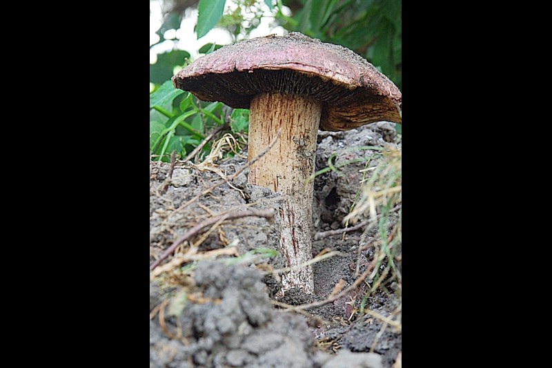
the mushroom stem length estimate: 0.113 meters
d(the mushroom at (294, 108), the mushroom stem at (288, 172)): 0.036 meters
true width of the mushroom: 0.126 meters
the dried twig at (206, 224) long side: 0.059 meters
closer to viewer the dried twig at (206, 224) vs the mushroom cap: The dried twig
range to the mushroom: 0.439 meters
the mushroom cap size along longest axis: 0.115 meters
